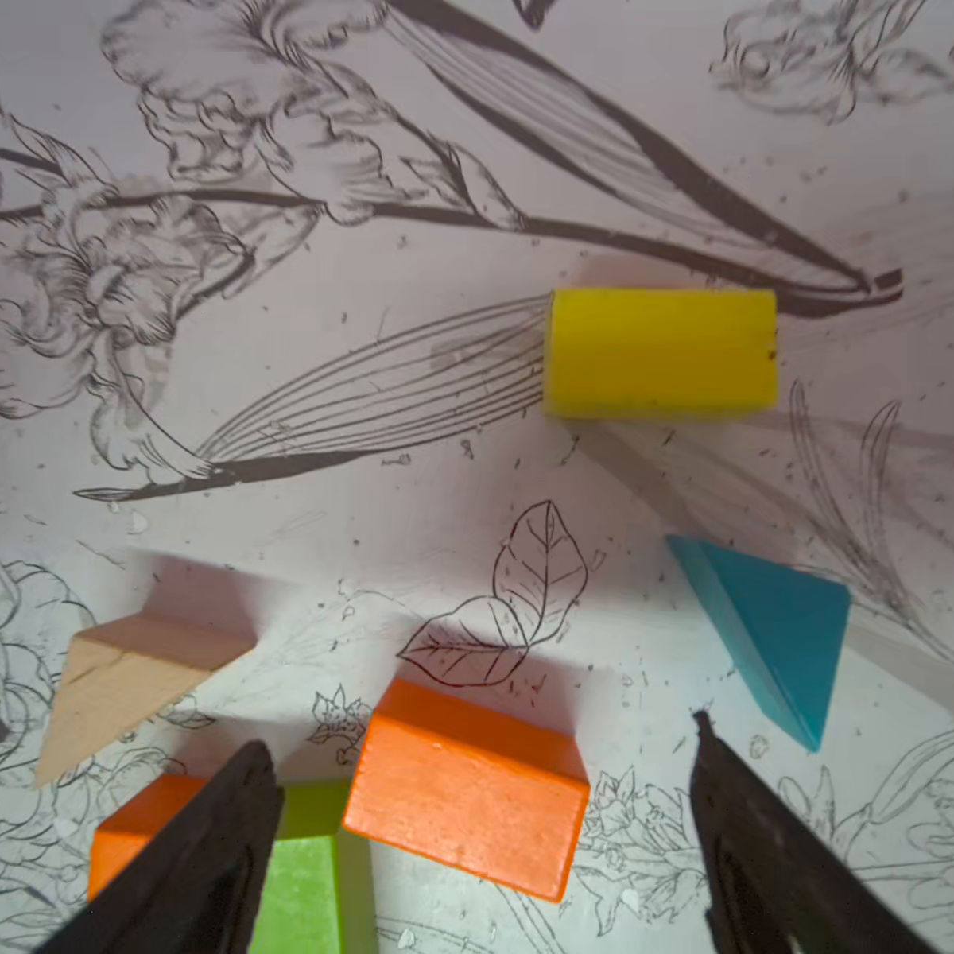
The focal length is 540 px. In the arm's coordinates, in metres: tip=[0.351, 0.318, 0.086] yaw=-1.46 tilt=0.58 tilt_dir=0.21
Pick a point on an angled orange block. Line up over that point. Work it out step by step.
Angled orange block: pixel (466, 806)
Spot straight below the gripper: (497, 668)
Offset right in the picture ~ -0.007 m
Offset up in the picture ~ -0.025 m
Picture right, in the arm's axes = (cos(yaw), sin(yaw)) = (cos(-1.46), sin(-1.46)) = (0.111, -0.994)
Picture up, in the arm's axes = (-sin(yaw), cos(yaw)) = (0.994, 0.111)
Move = offset right * picture right + offset up * picture up = -0.007 * (0.111, -0.994) + (-0.025) * (0.994, 0.111) = (-0.026, 0.004) m
New position = tip + move = (0.351, 0.318) + (-0.026, 0.004) = (0.325, 0.322) m
Distance to move = sqrt((-0.026)**2 + 0.004**2) = 0.026 m
Lined up before the move (within 0.02 m)? 0.026 >= 0.02, so no
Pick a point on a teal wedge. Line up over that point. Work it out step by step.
Teal wedge: pixel (772, 631)
Spot straight below the gripper: (497, 668)
Offset right in the picture ~ 0.072 m
Offset up in the picture ~ 0.017 m
Picture right, in the arm's axes = (cos(yaw), sin(yaw)) = (cos(-1.46), sin(-1.46)) = (0.111, -0.994)
Picture up, in the arm's axes = (-sin(yaw), cos(yaw)) = (0.994, 0.111)
Move = offset right * picture right + offset up * picture up = 0.072 * (0.111, -0.994) + 0.017 * (0.994, 0.111) = (0.025, -0.070) m
New position = tip + move = (0.351, 0.318) + (0.025, -0.070) = (0.376, 0.248) m
Distance to move = sqrt(0.025**2 + (-0.070)**2) = 0.074 m
Lined up before the move (within 0.02 m)? 0.074 >= 0.02, so no
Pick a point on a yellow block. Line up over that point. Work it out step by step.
Yellow block: pixel (663, 353)
Spot straight below the gripper: (497, 668)
Offset right in the picture ~ 0.046 m
Offset up in the picture ~ 0.085 m
Picture right, in the arm's axes = (cos(yaw), sin(yaw)) = (cos(-1.46), sin(-1.46)) = (0.111, -0.994)
Picture up, in the arm's axes = (-sin(yaw), cos(yaw)) = (0.994, 0.111)
Move = offset right * picture right + offset up * picture up = 0.046 * (0.111, -0.994) + 0.085 * (0.994, 0.111) = (0.090, -0.036) m
New position = tip + move = (0.351, 0.318) + (0.090, -0.036) = (0.441, 0.282) m
Distance to move = sqrt(0.090**2 + (-0.036)**2) = 0.097 m
Lined up before the move (within 0.02 m)? 0.097 >= 0.02, so no
